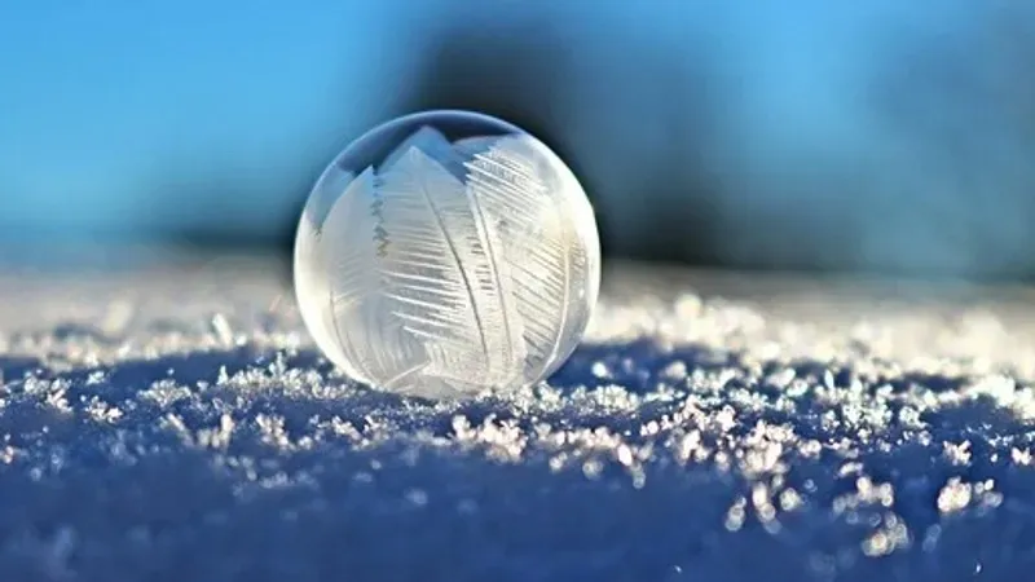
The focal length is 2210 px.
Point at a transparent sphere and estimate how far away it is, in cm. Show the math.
Location: (448, 256)
Edges: (295, 259), (598, 254)
Size in the image = √((598 − 295)² + (259 − 254)²) = 303 px
Physical size ≈ 4.0 cm
Depth = focal length × physical size ÷ size in the image = 2210 × 4.0 ÷ 303 = 29.2 cm
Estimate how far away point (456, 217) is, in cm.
28.9
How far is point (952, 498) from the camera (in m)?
0.243
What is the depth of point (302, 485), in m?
0.237
